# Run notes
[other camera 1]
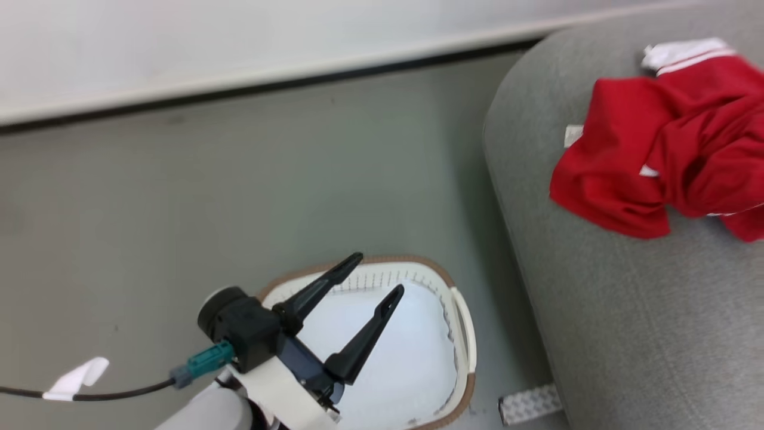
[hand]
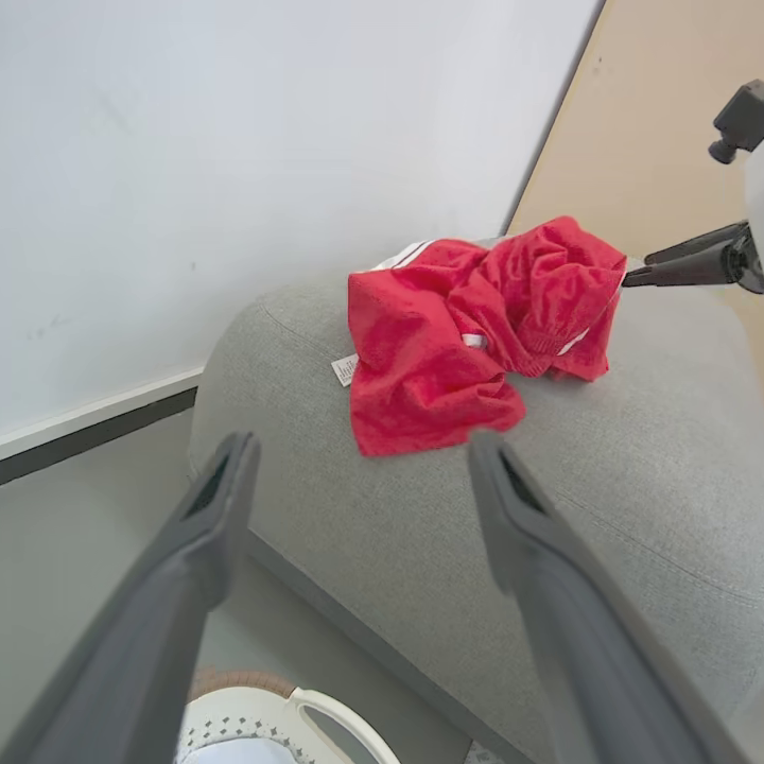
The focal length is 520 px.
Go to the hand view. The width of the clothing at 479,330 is 0.214m.
